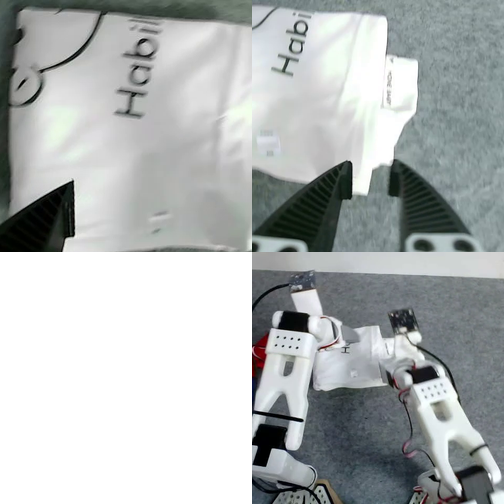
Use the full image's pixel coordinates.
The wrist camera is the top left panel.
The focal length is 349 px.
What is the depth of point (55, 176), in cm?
20.0
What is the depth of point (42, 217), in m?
0.11
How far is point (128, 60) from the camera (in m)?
0.20
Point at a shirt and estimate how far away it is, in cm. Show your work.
Location: (154, 125)
Opposite edges: (156, 248), (159, 18)
Size in pixels = sqrt((159 - 156)^2 + (248 - 18)^2) = 230 px
Physical size: about 13.7 cm
Distance = focal length * physical size / size in pixels = 349 * 13.7 / 230 = 20.8 cm
